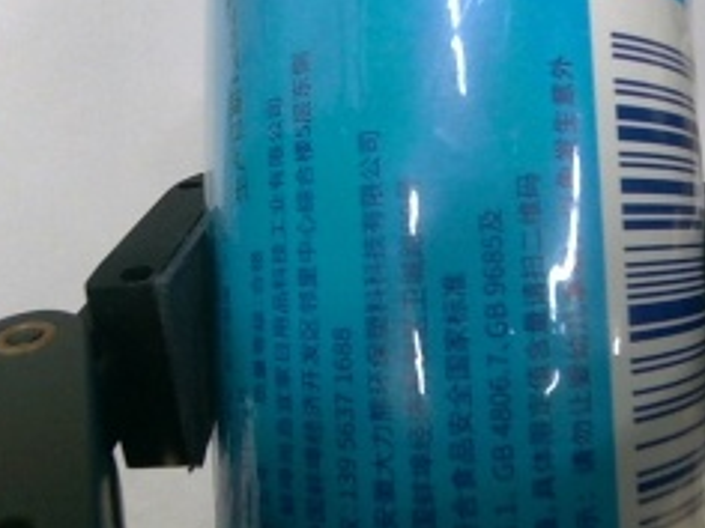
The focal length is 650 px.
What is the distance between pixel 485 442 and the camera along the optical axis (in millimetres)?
66

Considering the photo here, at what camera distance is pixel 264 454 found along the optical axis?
0.076m

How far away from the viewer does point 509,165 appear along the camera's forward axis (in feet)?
0.220

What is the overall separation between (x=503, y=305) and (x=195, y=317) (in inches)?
1.58

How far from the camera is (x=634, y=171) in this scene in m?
0.071

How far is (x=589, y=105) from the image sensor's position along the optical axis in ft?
0.227

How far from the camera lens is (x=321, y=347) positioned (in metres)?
0.071

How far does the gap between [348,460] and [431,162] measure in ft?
0.107

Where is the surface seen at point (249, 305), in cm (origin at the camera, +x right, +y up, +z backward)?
(-1.2, -0.5, -7.8)

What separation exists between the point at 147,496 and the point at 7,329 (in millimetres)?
146

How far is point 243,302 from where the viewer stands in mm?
79

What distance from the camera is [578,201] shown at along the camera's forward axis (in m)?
0.068

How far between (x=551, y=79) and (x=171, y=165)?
0.561ft

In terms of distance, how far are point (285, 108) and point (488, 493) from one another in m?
0.047

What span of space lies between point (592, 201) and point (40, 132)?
0.655 ft

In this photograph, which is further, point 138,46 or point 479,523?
point 138,46

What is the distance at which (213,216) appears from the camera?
88 mm

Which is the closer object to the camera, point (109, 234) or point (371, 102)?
point (371, 102)

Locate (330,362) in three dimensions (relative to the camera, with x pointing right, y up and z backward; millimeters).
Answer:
(-2, -11, -71)

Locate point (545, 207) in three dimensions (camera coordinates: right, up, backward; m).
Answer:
(0.021, 0.006, -0.067)
